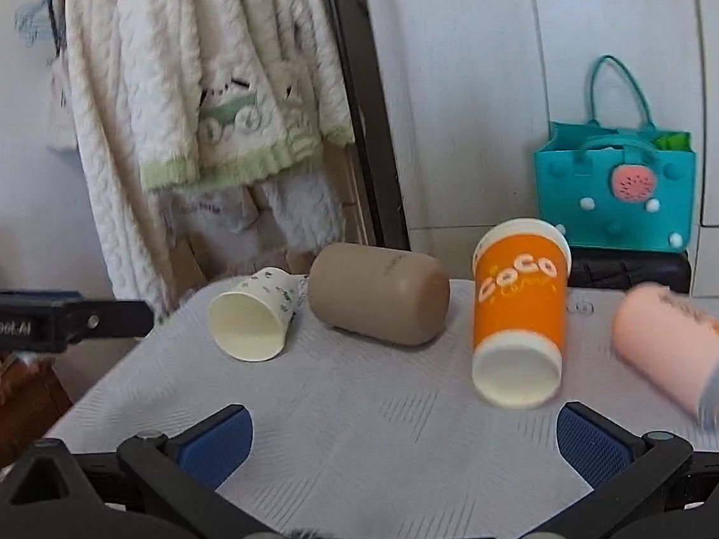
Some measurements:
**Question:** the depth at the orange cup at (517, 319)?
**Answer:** 11.5 in

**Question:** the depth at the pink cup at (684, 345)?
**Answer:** 10.1 in

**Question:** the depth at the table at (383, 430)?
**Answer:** 12.0 in

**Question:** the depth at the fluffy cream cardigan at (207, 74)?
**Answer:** 27.0 in

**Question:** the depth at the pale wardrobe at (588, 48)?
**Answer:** 31.2 in

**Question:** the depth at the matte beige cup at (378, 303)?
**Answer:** 14.1 in

